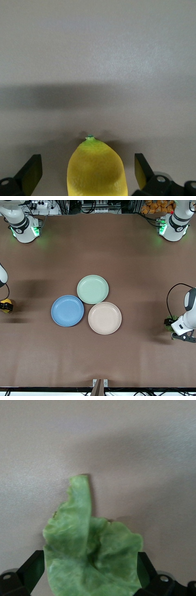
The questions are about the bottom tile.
Compute the x-y correction (gripper frame, no approach) needed to point the gripper at the lettuce at column 91, row 551. In cm, please.
Answer:
right: 0 centimetres, up: 1 centimetre
Camera distance of the lettuce at column 91, row 551? In cm, please.
Answer:
~16 centimetres
